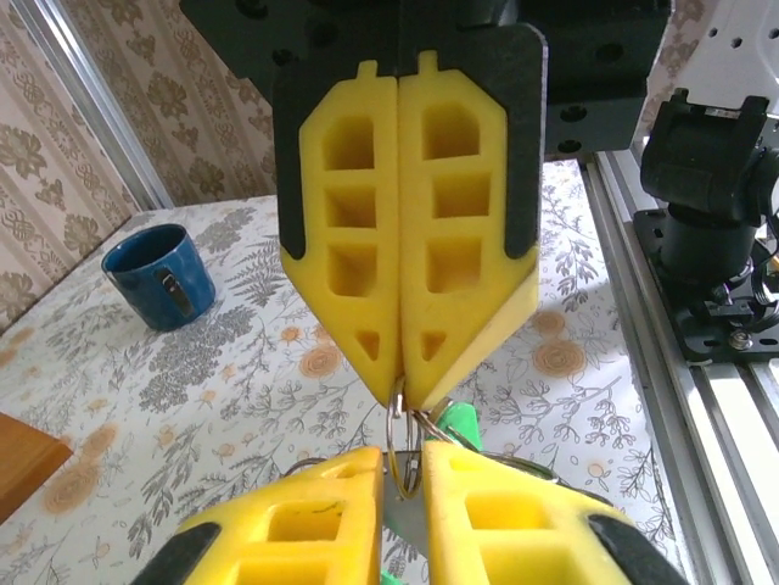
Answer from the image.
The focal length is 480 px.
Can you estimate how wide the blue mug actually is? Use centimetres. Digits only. 8.3
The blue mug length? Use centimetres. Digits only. 11.7
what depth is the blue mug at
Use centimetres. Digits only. 45.9
